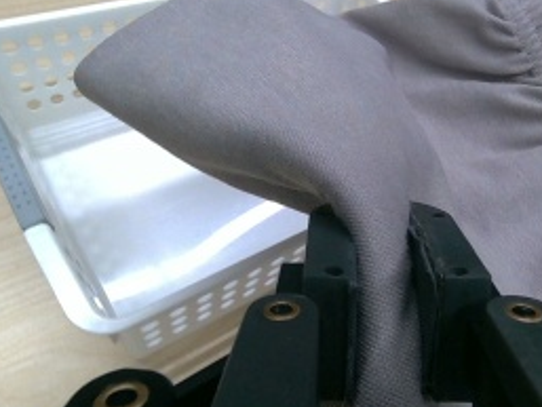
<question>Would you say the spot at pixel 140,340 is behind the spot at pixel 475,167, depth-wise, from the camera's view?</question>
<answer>yes</answer>
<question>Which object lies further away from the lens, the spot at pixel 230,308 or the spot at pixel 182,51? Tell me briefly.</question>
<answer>The spot at pixel 230,308 is farther.</answer>
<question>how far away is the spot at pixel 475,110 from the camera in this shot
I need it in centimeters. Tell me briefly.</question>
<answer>Roughly 17.2 centimetres from the viewpoint.</answer>
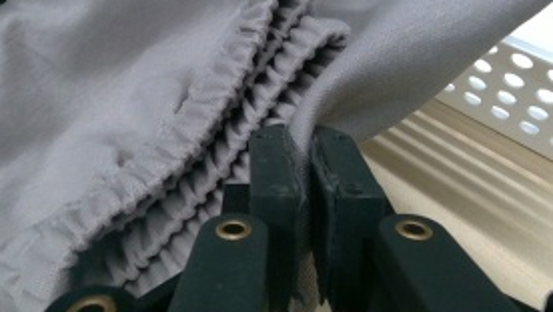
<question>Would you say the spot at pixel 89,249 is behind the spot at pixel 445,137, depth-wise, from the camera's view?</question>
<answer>no</answer>
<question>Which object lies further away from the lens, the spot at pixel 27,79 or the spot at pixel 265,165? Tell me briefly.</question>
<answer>The spot at pixel 27,79 is farther.</answer>
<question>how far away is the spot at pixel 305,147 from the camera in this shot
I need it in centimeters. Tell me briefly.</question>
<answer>Roughly 10.5 centimetres from the viewpoint.</answer>
